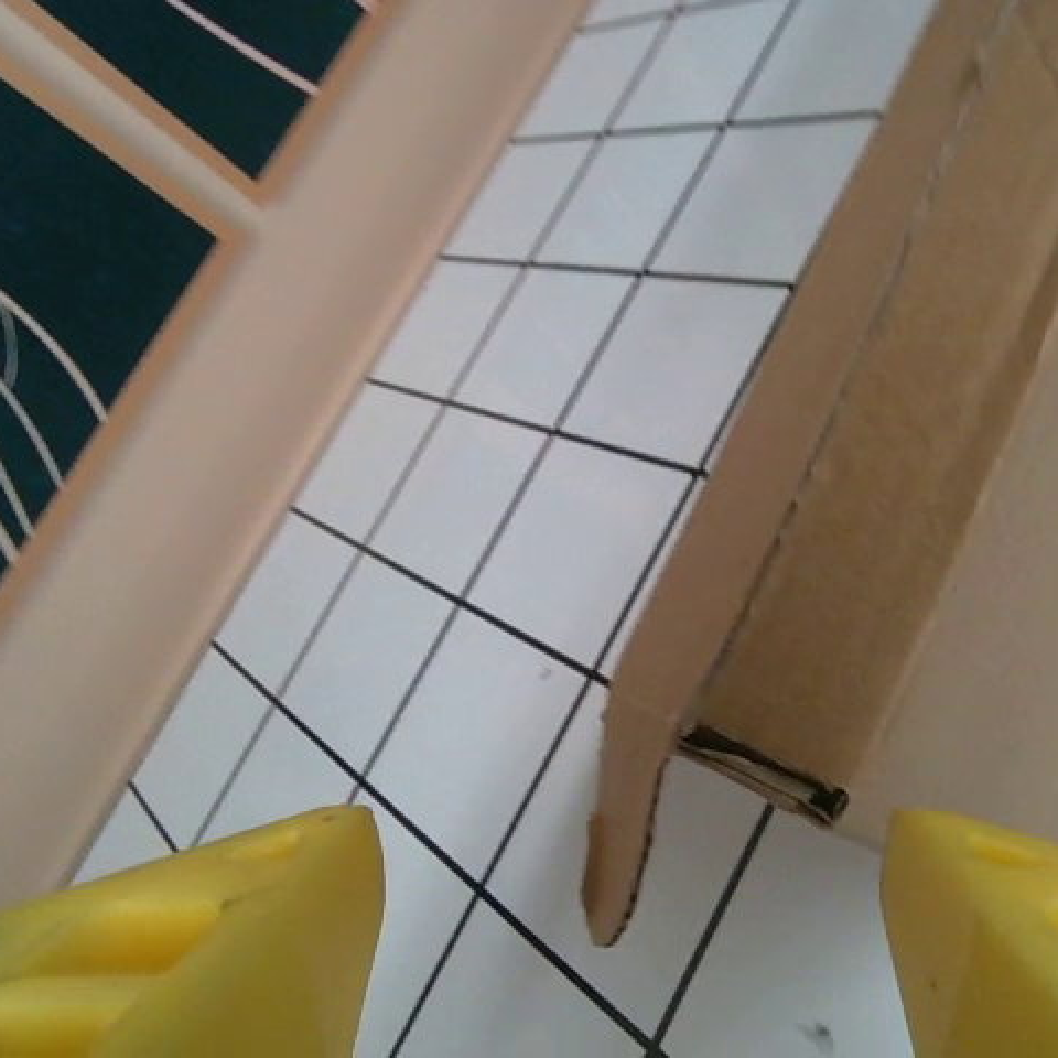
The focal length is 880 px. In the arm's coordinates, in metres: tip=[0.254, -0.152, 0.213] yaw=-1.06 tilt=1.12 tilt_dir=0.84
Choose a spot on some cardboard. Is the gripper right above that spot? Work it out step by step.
Cardboard: pixel (909, 600)
Where the gripper would land: (1040, 988)
Error right in the image ≈ 0.021 m (measured parallel to the ground, though from here the point appears left of the landing spot)
Error up in the image ≈ 0.046 m
Image right, in the arm's axes = (cos(yaw), sin(yaw)) = (cos(-1.06), sin(-1.06)) = (0.489, -0.872)
Image up, in the arm's axes = (-sin(yaw), cos(yaw)) = (0.872, 0.489)
Move = error right * image right + error up * image up = 0.021 * (0.489, -0.872) + 0.046 * (0.872, 0.489) = (0.050, 0.004) m
Target = tip + move = (0.254, -0.152) + (0.050, 0.004) = (0.304, -0.148) m
Distance to move = sqrt(0.050^2 + 0.004^2) = 0.050 m
Lined up (within 0.02 m)? 0.050 >= 0.02, so no
